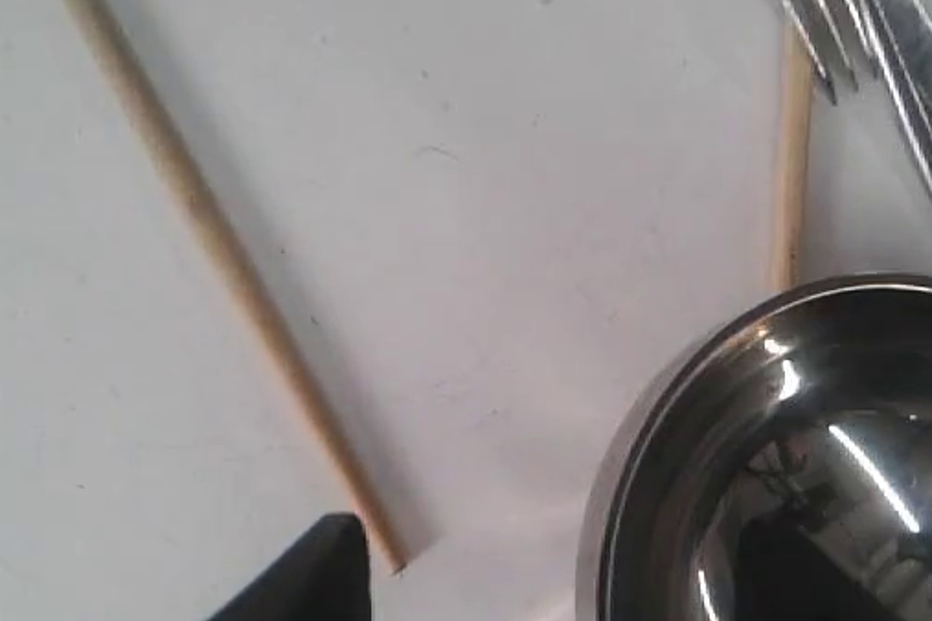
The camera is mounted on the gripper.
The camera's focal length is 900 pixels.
Seen from the wrist camera, the wooden chopstick seen at (168, 149) sits off the gripper axis vertically, at 3.9 centimetres up.
The arm's lateral step to align the jaws with the wooden chopstick seen at (168, 149) is 8.7 centimetres to the left.
Moving straight along its axis, the tool tip reaches the level of the wooden chopstick seen at (168, 149) after 10.8 centimetres.
